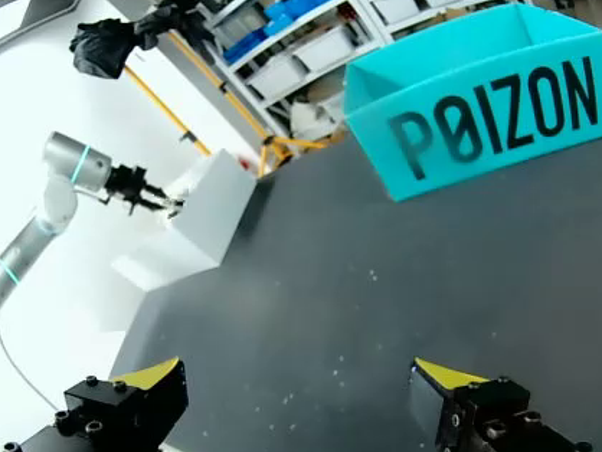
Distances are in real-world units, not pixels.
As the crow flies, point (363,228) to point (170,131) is 204.5 centimetres.
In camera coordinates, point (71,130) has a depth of 143.0 centimetres.
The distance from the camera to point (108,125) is 165.1 centimetres.
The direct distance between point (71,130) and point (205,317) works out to 171.7 centimetres.
